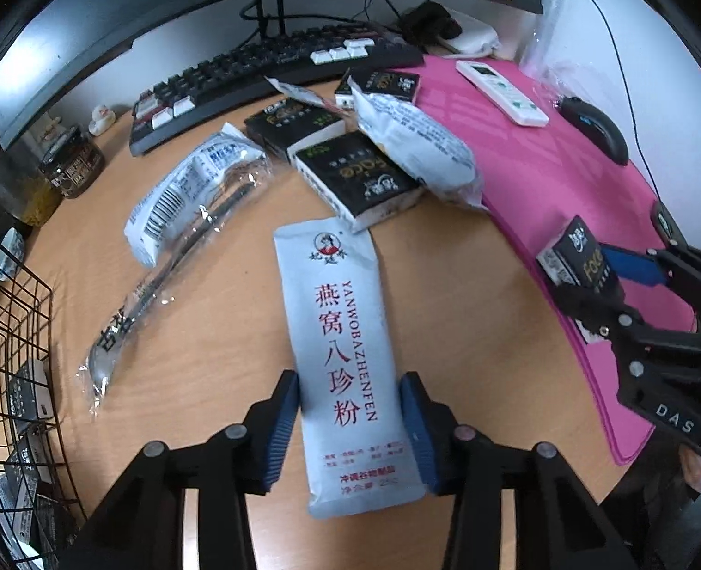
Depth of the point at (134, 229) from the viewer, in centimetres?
13.8 cm.
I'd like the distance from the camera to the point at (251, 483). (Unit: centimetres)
5.7 cm.
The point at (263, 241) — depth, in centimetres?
15.4 cm.
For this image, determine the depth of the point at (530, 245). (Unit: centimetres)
15.1 cm.
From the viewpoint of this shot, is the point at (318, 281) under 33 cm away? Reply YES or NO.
YES.
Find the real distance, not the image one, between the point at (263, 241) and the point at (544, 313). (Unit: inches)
6.6 in.
